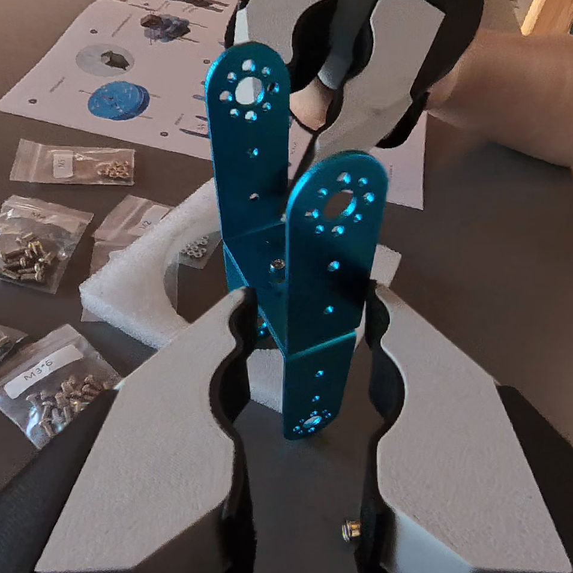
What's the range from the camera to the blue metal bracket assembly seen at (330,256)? approximately 12.4 cm
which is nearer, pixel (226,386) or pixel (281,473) pixel (226,386)
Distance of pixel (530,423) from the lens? approximately 8.1 cm
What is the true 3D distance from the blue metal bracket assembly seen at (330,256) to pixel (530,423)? approximately 6.2 cm
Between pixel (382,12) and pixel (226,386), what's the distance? approximately 15.6 cm
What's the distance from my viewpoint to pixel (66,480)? approximately 7.5 cm
